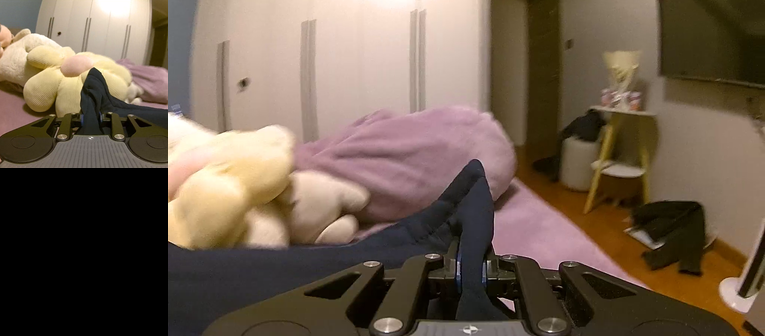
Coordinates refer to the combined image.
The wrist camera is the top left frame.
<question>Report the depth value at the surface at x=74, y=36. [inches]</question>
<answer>It's roughly 68.5 in from the lens.</answer>
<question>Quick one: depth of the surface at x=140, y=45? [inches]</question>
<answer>Looks like 63.1 in.</answer>
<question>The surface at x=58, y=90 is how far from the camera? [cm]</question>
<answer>35.6 cm.</answer>
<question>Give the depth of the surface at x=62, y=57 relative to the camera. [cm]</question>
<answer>Its depth is about 43.4 cm.</answer>
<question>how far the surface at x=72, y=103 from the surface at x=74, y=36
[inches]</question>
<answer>Straight line: 68.5 in.</answer>
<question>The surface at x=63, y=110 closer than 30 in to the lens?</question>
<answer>yes</answer>
